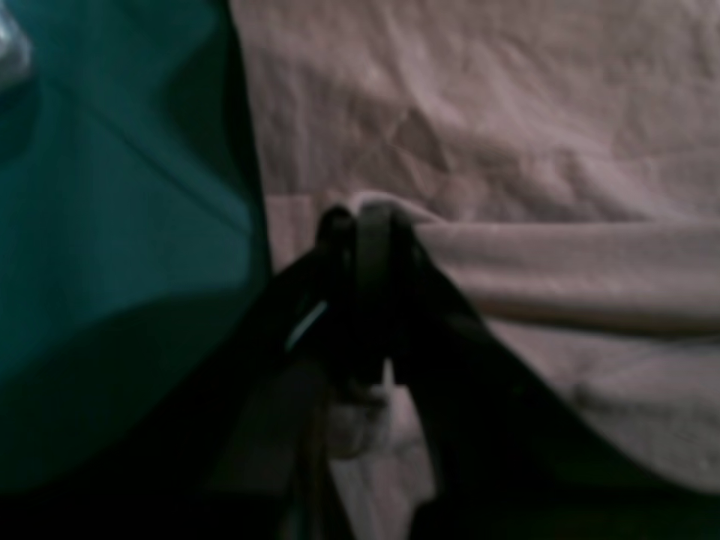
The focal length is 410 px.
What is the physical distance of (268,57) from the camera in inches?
6.20

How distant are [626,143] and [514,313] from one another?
93 millimetres

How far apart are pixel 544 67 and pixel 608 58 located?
0.03 m

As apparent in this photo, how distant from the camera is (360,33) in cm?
16.6

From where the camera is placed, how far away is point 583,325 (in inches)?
5.82

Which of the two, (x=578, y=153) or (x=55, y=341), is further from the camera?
(x=578, y=153)

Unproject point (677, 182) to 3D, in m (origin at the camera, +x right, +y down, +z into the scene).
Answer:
(0.134, -0.037, 0.167)

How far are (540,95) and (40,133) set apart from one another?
0.19 metres

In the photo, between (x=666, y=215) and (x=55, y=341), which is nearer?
(x=55, y=341)

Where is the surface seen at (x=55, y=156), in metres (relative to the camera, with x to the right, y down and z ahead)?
(-0.104, -0.039, 0.141)

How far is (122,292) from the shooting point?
0.438 ft

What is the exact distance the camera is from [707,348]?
15.0 cm

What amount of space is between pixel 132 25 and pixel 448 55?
0.405 feet

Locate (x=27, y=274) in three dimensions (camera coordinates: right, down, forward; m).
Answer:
(-0.106, 0.002, 0.131)

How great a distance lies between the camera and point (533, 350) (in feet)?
0.47

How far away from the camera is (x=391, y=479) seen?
0.13m

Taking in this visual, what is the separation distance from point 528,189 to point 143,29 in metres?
0.16

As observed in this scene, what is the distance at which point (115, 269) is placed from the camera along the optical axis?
0.14 m

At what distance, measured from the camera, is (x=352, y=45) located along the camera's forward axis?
0.537ft

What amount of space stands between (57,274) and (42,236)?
1.4 cm
